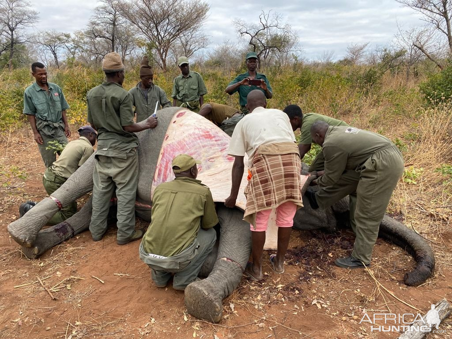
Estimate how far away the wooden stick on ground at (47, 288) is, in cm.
280.5
